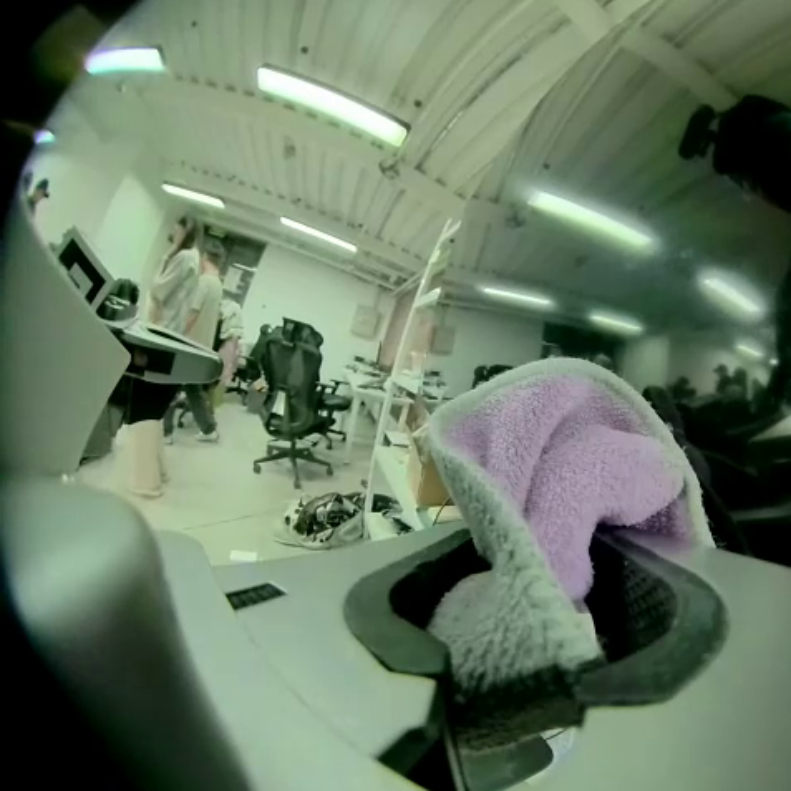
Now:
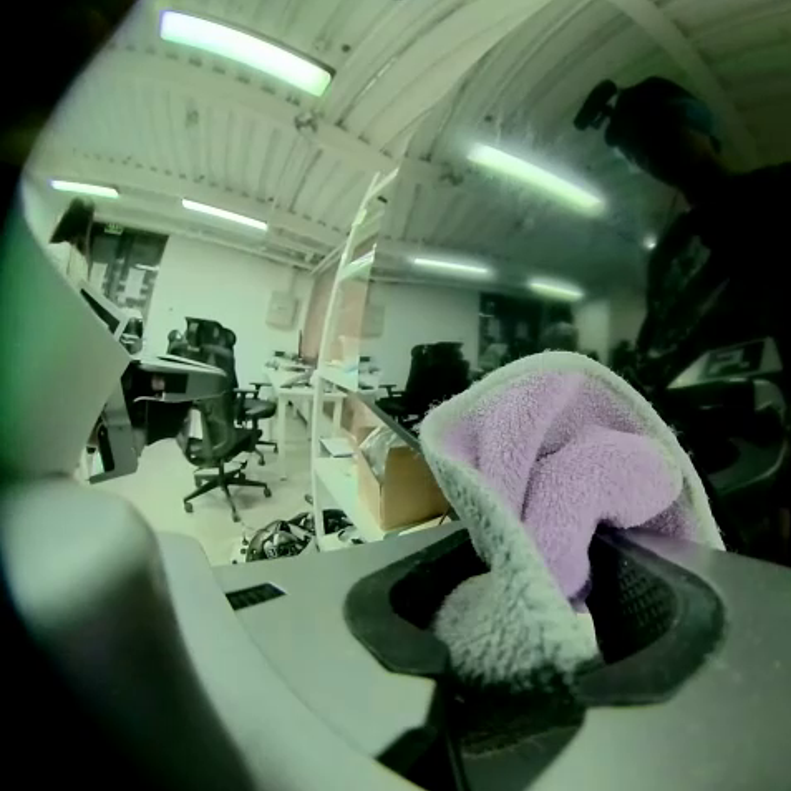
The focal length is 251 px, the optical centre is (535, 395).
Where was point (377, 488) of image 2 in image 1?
[420, 470]
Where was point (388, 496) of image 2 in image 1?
[426, 478]
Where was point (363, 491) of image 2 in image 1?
[410, 476]
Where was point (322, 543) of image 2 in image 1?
[367, 518]
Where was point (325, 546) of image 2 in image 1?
[369, 523]
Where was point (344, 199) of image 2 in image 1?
[424, 233]
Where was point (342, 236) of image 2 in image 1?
[422, 264]
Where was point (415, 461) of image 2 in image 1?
hidden
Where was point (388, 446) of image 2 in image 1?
hidden
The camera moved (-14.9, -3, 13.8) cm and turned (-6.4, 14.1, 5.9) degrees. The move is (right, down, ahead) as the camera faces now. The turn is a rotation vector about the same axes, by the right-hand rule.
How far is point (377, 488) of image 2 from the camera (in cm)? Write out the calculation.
Same point in image 1: (420, 470)
Lens distortion: too large to triangulate
Depth: about 60.9 cm
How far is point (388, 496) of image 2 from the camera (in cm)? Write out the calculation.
Same point in image 1: (426, 478)
Lens distortion: too large to triangulate
Depth: about 60.6 cm
